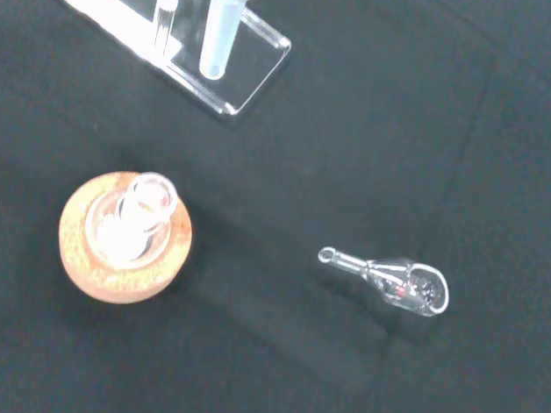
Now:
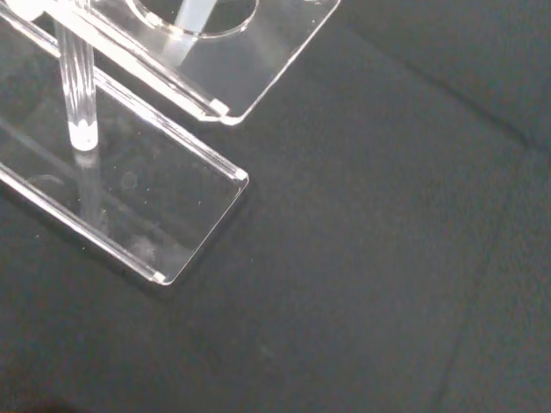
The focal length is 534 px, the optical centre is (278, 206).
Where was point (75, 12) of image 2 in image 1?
out of view
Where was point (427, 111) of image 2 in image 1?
[424, 16]
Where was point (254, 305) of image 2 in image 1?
[298, 138]
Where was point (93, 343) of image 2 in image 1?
[181, 148]
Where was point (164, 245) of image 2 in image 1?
[228, 88]
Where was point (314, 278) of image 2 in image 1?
[341, 125]
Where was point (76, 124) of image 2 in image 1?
out of view
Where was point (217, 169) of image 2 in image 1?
[265, 39]
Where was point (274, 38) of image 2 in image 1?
out of view
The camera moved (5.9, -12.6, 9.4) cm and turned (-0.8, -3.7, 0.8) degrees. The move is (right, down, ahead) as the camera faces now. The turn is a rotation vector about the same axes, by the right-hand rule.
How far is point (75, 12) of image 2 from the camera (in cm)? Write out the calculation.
Same point in image 1: out of view, so can't triangulate
Estimated depth ≈ 17.2 cm
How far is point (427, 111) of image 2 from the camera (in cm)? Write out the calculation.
Same point in image 1: (424, 16)
Lens distortion: small
With the camera's turn undone = (424, 16) rotated by (0.8, 3.7, -0.8) degrees = (460, 1)
Disparity in y = 1 − 111 = -110 px
Pixels from centre = 1 − 206 = -205 px
Depth = (focal length × move down − pixels from centre × move ahead) ÷ disparity = (534 × (-12.6) − (-205) × 9.4) ÷ (-110) = (-6728.4 − (-1927)) ÷ (-110) = -4801.4 ÷ (-110) = 43.6 cm
